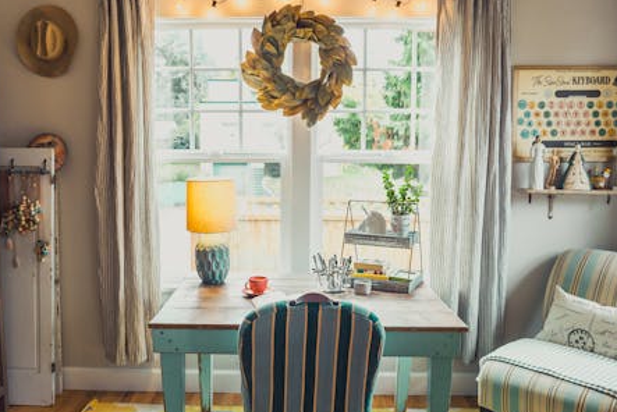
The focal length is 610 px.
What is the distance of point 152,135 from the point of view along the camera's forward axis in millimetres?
3264

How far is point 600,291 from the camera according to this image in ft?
10.0

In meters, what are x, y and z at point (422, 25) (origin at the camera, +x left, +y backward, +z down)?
(-0.63, -3.38, -0.99)

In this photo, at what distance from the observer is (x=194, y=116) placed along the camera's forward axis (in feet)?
11.4

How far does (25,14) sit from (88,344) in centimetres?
187

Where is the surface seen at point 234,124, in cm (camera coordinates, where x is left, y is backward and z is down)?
(42, -347, -46)

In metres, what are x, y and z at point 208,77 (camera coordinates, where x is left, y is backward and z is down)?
(0.57, -3.45, -0.73)

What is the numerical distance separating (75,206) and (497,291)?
2.37 meters

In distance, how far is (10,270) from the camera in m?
3.21

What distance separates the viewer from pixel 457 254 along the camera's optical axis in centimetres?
328

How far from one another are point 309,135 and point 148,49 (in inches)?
38.4

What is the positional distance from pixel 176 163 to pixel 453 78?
1605 mm

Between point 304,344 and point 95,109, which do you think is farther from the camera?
point 95,109

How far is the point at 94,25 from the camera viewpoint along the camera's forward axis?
329cm

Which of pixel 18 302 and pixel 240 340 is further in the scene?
pixel 18 302

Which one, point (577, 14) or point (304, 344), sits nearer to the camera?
point (304, 344)

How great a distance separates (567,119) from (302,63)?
57.3 inches

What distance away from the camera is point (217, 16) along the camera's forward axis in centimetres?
331

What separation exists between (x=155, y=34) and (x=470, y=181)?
186 cm

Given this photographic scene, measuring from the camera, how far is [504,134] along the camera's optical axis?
323cm

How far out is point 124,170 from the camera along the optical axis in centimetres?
326
